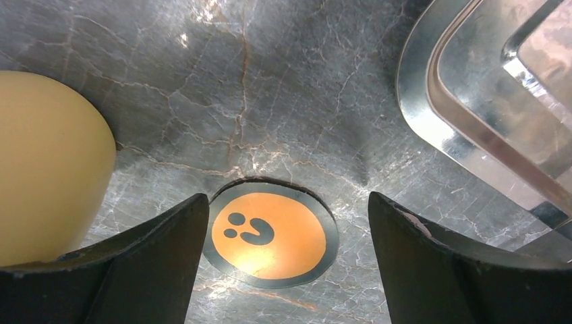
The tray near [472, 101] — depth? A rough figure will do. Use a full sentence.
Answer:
The tray near [472, 101] sits 0.13 m from the camera.
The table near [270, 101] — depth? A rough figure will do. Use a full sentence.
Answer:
The table near [270, 101] sits 0.13 m from the camera.
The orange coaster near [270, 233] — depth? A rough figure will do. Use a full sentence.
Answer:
The orange coaster near [270, 233] sits 0.17 m from the camera.
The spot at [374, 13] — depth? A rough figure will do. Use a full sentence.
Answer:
The spot at [374, 13] sits 0.11 m from the camera.
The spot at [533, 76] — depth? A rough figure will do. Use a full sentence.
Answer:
The spot at [533, 76] sits 0.12 m from the camera.
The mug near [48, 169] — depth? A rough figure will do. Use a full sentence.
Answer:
The mug near [48, 169] sits 0.09 m from the camera.
